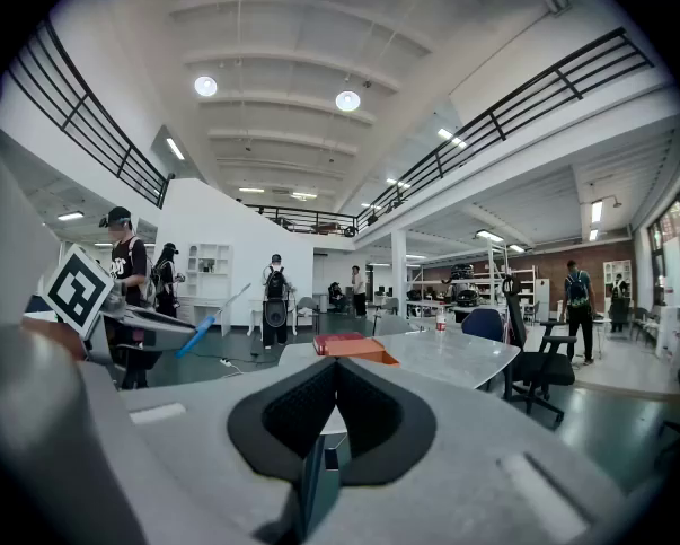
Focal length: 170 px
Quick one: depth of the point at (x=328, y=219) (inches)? 227
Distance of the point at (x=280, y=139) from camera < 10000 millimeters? yes
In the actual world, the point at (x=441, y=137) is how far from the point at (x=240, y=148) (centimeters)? 661
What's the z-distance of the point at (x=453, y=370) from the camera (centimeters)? 54
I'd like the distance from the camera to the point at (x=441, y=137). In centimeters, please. 371
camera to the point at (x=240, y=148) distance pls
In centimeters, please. 484
